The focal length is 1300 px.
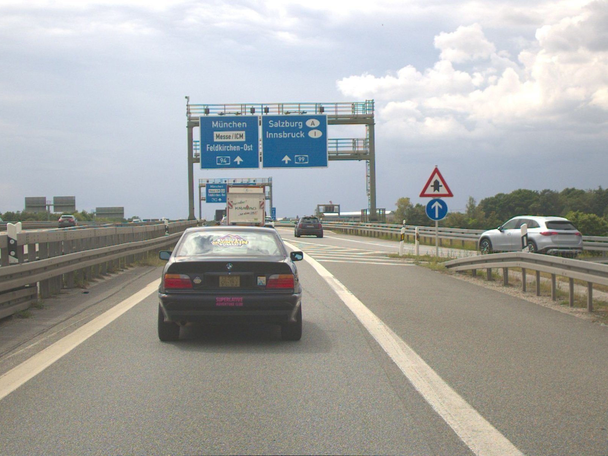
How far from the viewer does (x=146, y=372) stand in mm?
12315

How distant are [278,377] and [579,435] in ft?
11.7

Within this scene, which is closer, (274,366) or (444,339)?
(274,366)

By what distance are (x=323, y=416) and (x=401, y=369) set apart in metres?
2.84

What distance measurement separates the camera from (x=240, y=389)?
36.3 feet

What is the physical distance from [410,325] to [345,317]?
55.7 inches

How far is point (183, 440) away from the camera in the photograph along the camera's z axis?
8746 millimetres

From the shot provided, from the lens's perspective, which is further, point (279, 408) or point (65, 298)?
point (65, 298)

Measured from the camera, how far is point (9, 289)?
645 inches

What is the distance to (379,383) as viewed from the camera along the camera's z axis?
11.7 meters

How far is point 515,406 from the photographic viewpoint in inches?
403

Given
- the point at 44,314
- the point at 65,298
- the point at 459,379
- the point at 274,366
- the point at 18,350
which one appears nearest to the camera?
the point at 459,379

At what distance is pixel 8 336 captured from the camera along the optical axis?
15.6 metres

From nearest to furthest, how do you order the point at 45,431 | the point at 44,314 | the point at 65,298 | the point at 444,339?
the point at 45,431 < the point at 444,339 < the point at 44,314 < the point at 65,298

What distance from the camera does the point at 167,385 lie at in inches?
446

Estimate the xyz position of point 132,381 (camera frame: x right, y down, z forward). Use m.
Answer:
(-1.55, 1.38, 11.72)

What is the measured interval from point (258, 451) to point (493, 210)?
3618 centimetres

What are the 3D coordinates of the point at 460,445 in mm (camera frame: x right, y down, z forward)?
(1033, 1422, 8597)

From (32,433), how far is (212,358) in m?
4.62

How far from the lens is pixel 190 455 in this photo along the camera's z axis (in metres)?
8.07

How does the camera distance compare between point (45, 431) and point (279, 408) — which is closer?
point (45, 431)

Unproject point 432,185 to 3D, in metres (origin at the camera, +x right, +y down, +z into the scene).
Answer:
(4.31, -1.41, 43.85)

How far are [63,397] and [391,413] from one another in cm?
271
